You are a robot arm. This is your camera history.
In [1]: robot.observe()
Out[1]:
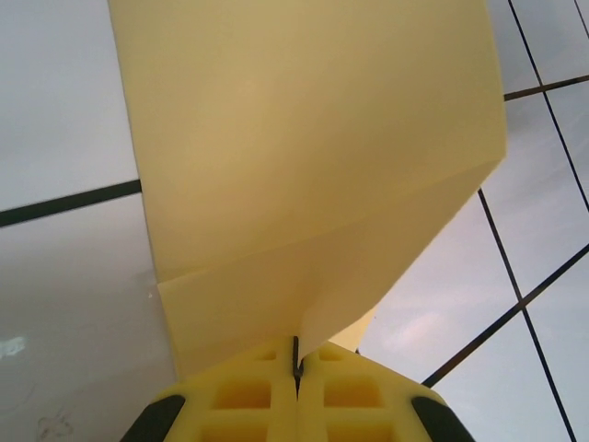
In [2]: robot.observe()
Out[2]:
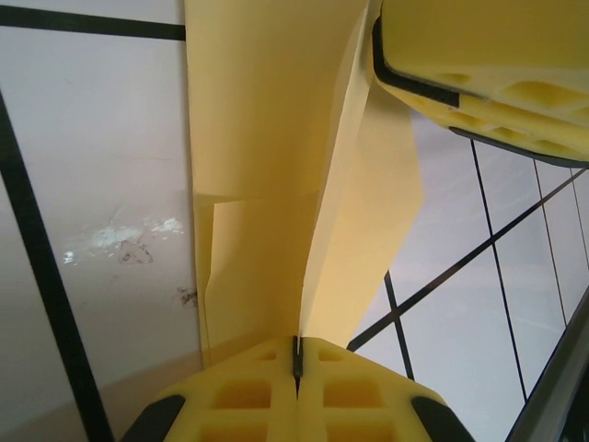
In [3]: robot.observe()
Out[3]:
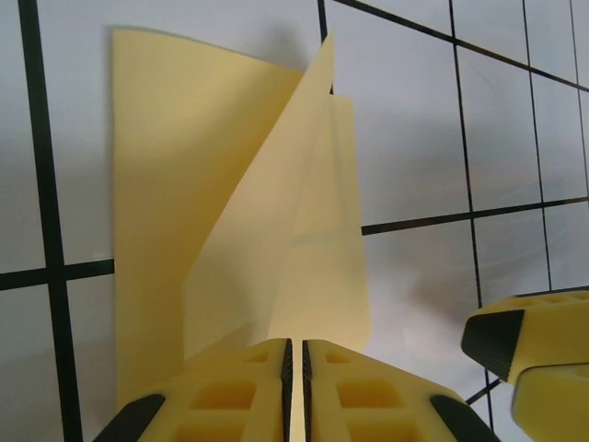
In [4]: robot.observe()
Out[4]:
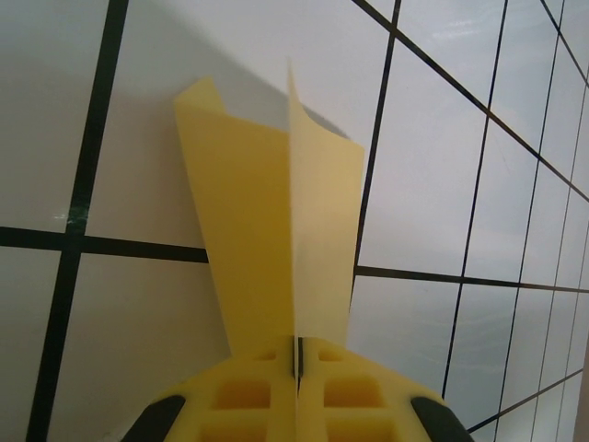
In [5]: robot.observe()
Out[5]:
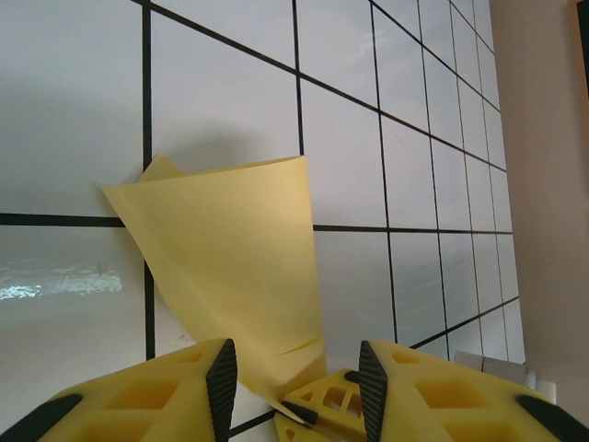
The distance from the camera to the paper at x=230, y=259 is 16.9 centimeters.
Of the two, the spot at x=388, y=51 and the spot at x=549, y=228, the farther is the spot at x=549, y=228.
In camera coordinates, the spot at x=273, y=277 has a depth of 18.2 centimeters.
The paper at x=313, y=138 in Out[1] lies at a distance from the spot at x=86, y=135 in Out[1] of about 7.6 centimeters.
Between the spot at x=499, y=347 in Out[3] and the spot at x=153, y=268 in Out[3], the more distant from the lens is the spot at x=499, y=347 in Out[3].
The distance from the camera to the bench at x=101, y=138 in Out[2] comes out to 7.7 centimeters.
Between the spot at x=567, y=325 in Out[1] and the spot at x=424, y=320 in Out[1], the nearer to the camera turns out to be the spot at x=424, y=320 in Out[1].
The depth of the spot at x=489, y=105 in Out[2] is 7.8 centimeters.
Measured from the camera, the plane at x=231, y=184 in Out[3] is 12.1 centimeters away.
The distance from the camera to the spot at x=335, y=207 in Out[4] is 13.3 centimeters.
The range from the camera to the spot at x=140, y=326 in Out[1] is 9.5 centimeters.
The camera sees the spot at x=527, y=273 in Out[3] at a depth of 24.5 centimeters.
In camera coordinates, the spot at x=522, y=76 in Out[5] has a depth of 63.7 centimeters.
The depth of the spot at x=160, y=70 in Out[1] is 11.1 centimeters.
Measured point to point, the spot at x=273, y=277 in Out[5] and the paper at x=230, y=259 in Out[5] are 2.6 centimeters apart.
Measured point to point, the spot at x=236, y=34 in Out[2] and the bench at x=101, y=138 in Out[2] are 4.9 centimeters apart.
